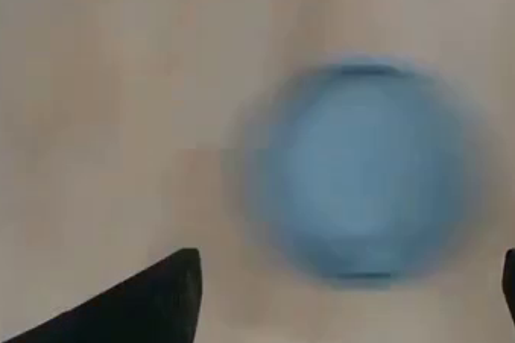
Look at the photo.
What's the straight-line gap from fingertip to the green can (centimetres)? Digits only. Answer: 11.0
